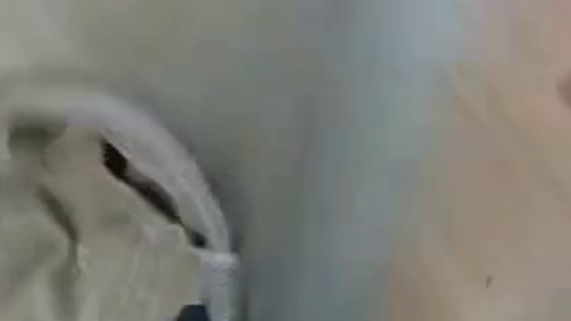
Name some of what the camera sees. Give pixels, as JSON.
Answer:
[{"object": "cloth", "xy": [237, 273]}]

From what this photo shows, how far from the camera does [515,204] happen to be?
0.15m

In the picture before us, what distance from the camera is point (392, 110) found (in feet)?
0.51

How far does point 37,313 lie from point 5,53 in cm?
7.9

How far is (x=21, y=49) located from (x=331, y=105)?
93mm

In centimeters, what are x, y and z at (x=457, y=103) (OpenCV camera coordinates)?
(3.6, -1.2, 15.0)

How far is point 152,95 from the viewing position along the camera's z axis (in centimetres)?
16.8

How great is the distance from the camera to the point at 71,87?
0.17 metres

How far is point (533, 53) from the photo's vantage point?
14.2 centimetres

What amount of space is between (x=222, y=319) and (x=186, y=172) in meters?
0.06

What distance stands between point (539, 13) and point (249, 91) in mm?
63

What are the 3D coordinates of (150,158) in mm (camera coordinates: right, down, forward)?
(-34, 0, 164)

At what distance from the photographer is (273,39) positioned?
0.16 m

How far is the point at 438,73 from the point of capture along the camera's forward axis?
0.15 m

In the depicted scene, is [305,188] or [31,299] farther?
[31,299]

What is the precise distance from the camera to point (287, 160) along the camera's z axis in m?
0.15

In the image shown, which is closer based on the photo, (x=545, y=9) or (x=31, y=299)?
(x=545, y=9)
